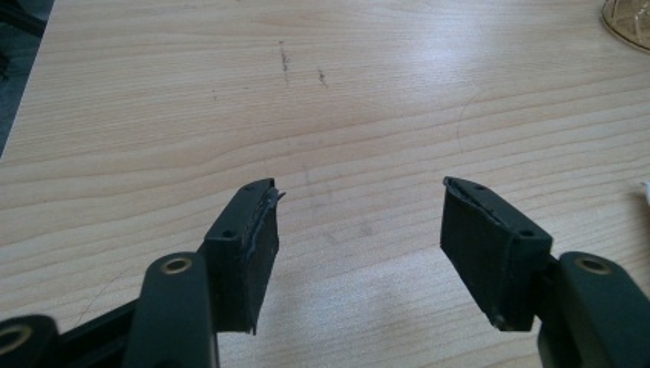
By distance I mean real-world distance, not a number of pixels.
Query: From pixel (328, 77), how far is pixel (405, 351)?
Result: 150 millimeters
Query: Please estimate how far pixel (502, 221) lies from pixel (327, 170).
Result: 100 millimeters
Query: Depth reading at pixel (328, 77)?
Result: 200 millimeters
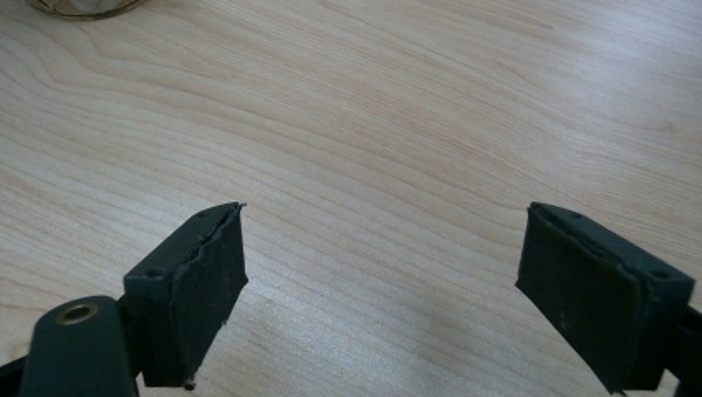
Query: From pixel (50, 296), how far is pixel (211, 90)?
Result: 109 millimeters
Query: Please estimate how far pixel (260, 359) lies from pixel (240, 55).
Result: 153 millimeters
Query: Depth reading at pixel (221, 73)?
Result: 184 millimeters
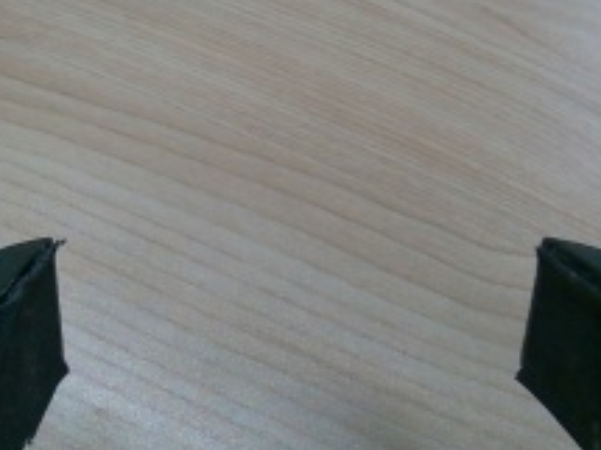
Query: From pixel (250, 76), how far is pixel (68, 115)?
Result: 55 millimeters
Query: Please estimate how far pixel (197, 261) lies from pixel (339, 121).
Result: 62 millimeters
Query: Depth reading at pixel (197, 261)?
Result: 146 millimeters
